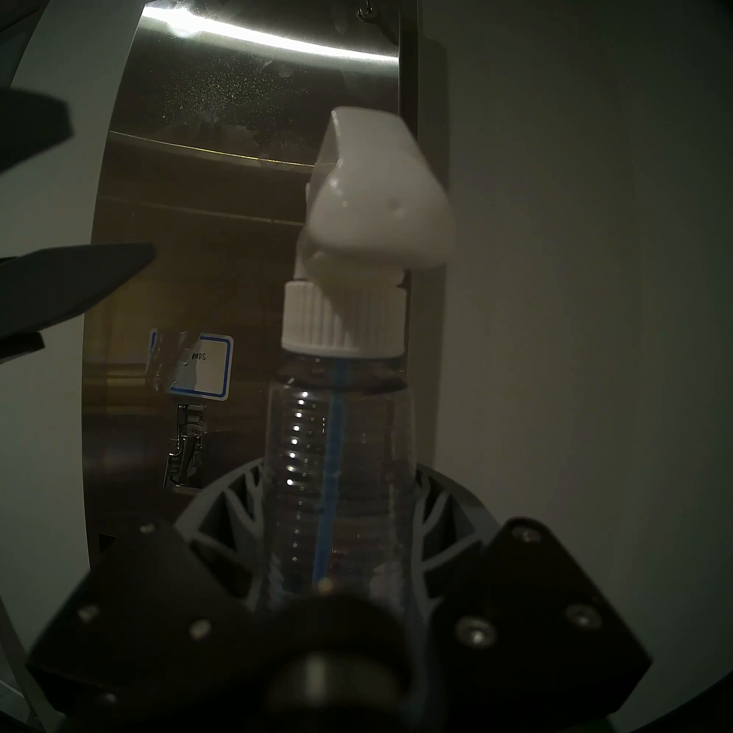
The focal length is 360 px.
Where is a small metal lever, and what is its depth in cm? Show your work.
Location: (184, 449)
Edges: (182, 492), (187, 404)
Size in the image = sqrt((187 - 182)^2 + (492 - 404)^2) = 88 px
True size: about 8.6 cm
Distance from the camera = focal length * true size / size in the image = 360 * 8.6 / 88 = 35.2 cm
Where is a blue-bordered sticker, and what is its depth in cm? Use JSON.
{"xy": [202, 368], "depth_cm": 32.6}
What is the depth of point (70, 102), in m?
0.40
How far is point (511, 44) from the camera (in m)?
0.34
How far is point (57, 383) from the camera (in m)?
0.40
